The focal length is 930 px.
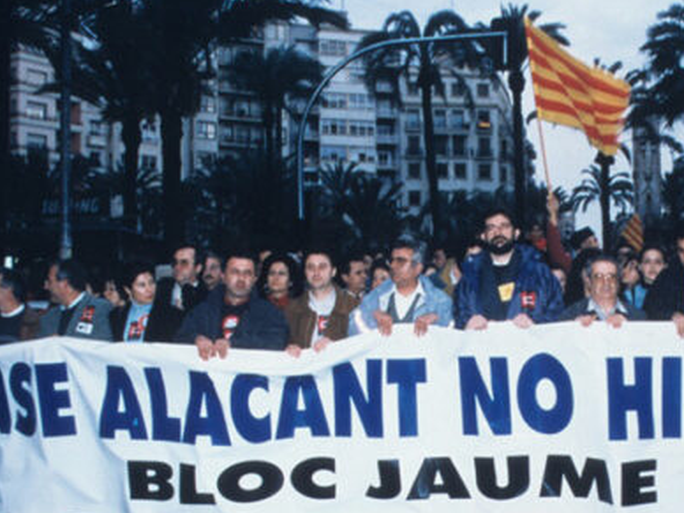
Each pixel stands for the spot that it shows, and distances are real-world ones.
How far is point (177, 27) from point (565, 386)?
1503cm

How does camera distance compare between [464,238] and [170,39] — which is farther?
[170,39]

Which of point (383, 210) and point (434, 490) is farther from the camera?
point (383, 210)

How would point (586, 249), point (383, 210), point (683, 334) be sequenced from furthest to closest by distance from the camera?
1. point (383, 210)
2. point (586, 249)
3. point (683, 334)

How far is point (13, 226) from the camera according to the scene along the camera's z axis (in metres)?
27.1

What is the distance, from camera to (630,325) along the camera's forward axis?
5040 mm

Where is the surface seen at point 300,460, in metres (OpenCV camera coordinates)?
(-0.23, 1.14, 5.26)

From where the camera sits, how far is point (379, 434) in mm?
5229

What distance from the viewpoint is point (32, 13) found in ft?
61.7

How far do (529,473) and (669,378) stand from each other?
36.4 inches

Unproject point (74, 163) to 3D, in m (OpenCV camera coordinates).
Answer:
(-13.28, -4.68, 47.96)

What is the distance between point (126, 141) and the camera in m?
24.8

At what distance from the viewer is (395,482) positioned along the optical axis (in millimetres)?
5174

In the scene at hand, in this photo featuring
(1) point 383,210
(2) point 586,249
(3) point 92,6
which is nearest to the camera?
(2) point 586,249

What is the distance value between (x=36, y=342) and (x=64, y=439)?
0.59 metres

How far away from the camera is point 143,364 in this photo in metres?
5.49

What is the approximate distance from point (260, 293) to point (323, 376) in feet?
4.41

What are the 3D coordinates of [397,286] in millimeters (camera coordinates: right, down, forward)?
(349, 187, 5835)

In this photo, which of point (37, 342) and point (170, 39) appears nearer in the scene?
point (37, 342)

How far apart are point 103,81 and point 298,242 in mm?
12428

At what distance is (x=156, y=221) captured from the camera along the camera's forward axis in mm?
58303

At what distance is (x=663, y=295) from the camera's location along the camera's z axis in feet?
18.0

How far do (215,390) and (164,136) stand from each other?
14.2 metres
